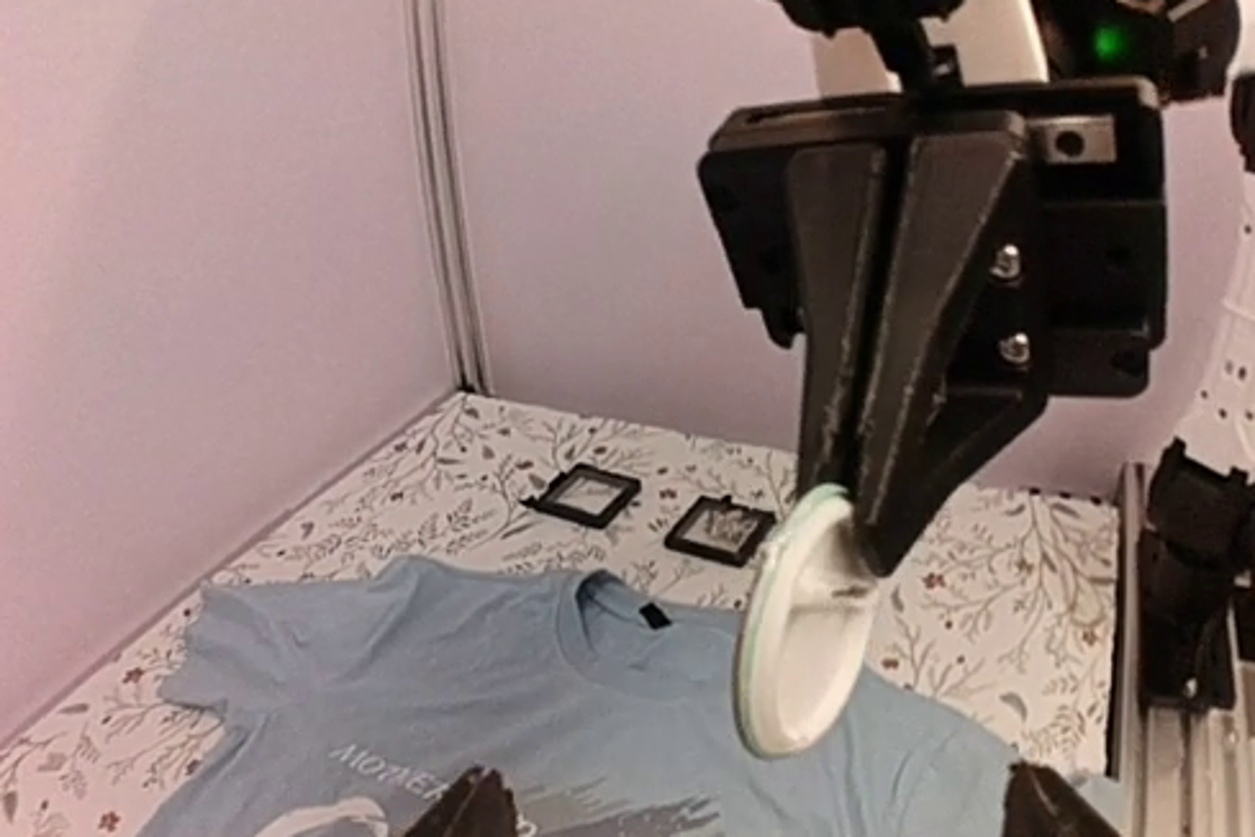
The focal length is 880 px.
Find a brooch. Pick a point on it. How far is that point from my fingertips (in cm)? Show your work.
Where the fingertips would meet: pixel (758, 809), depth ≈ 9.4 cm
Brooch: pixel (802, 638), depth ≈ 12.0 cm
Forward = object depth - fingertip depth = 12.0 - 9.4 = 2.6 cm
Right of the fingertips ≈ 0.6 cm
Down from the fingertips ≈ -1.3 cm
Distance = √(forward² + right² + down²) = √(2.6² + 0.6² + (-1.3)²) = 3.0 cm
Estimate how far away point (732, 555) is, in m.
0.678
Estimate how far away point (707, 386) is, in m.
0.911
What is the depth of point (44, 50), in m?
0.458
